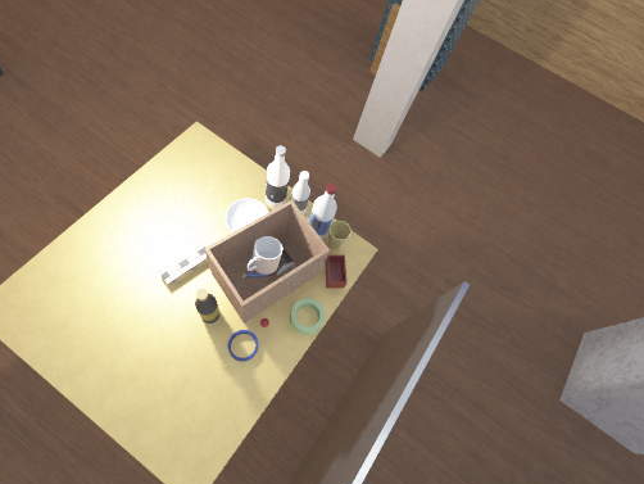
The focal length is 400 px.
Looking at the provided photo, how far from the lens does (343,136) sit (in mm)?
2588

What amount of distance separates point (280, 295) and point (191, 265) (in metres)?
0.303

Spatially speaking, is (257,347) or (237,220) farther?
(237,220)

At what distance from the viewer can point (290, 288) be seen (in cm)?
126.1

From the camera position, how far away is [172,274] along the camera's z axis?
1.250 m

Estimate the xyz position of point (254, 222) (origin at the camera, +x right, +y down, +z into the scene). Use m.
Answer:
(-0.200, -0.057, 1.166)

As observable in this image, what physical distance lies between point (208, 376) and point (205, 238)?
1.487 ft

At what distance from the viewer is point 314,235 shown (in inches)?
46.46

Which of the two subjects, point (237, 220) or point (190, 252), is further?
point (237, 220)

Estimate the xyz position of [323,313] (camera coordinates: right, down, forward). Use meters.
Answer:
(0.005, 0.229, 1.266)

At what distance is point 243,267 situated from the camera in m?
1.331

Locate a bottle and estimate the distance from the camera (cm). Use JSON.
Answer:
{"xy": [323, 211], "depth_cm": 123.6}

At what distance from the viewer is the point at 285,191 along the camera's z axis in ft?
4.479

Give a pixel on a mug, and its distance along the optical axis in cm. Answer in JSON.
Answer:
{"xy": [266, 250], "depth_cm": 128.2}

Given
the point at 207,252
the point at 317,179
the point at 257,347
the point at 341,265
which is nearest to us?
the point at 207,252

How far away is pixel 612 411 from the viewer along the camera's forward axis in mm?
1889

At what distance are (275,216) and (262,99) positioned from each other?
1.660m

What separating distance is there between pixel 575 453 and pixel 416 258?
1.242 metres

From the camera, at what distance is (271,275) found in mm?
1327

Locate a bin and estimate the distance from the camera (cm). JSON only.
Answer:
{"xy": [335, 271], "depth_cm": 137.8}
